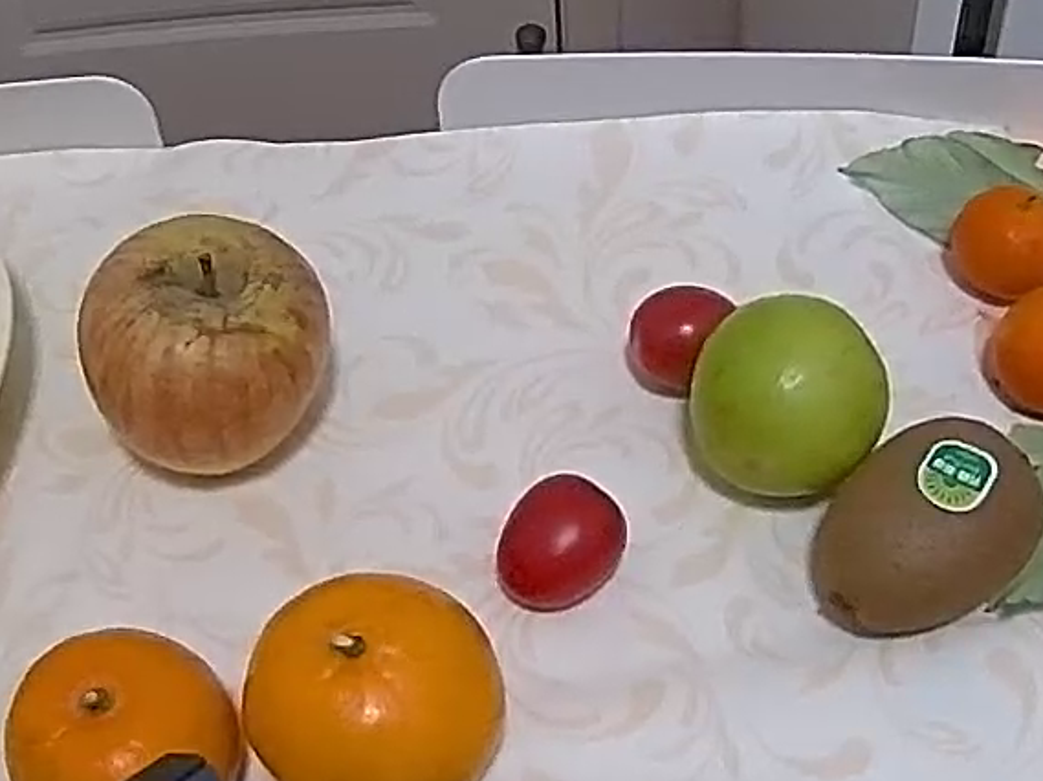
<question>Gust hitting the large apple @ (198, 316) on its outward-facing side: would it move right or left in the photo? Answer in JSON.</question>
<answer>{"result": "right"}</answer>
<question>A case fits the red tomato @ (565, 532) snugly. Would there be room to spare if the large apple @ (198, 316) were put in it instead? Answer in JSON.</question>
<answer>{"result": "no"}</answer>
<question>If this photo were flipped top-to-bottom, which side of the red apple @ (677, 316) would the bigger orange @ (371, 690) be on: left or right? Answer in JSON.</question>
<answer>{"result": "left"}</answer>
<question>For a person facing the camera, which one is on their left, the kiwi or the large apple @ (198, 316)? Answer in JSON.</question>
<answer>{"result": "the kiwi"}</answer>
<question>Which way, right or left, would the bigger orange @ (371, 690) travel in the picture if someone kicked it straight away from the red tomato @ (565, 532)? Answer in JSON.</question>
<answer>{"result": "left"}</answer>
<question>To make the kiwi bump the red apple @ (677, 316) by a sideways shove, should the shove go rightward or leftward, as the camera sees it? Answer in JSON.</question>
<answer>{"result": "leftward"}</answer>
